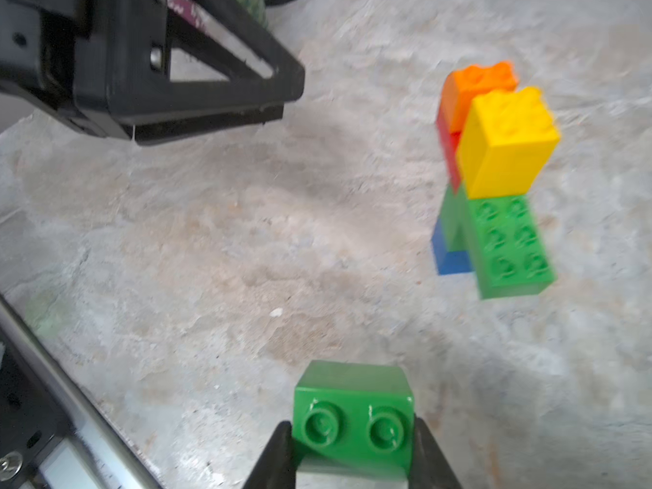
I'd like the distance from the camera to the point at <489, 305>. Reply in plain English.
Roughly 25 centimeters.
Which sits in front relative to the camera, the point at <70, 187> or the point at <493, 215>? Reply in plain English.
The closer one is the point at <493, 215>.
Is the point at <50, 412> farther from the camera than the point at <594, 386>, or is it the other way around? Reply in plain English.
Farther: the point at <50, 412>
